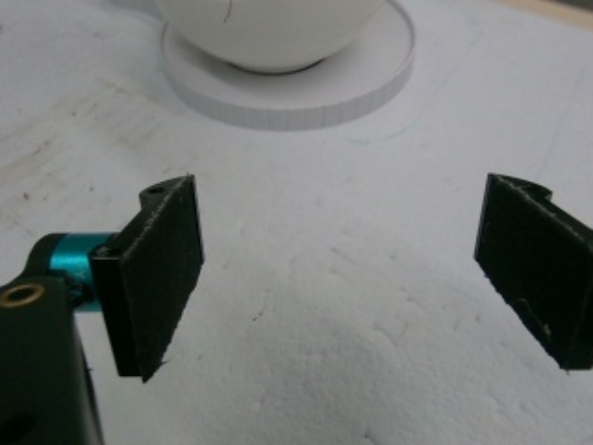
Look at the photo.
* **real distance pixel [247, 206] to pixel [560, 30]:** 26.7 cm
* **nearer item, pixel [343, 362] vs pixel [427, 102]:** pixel [343, 362]
* **closest to lens, pixel [247, 206] or pixel [71, 251]:** pixel [71, 251]
* **nearest to cam (pixel [530, 327]|pixel [308, 297]):** pixel [530, 327]
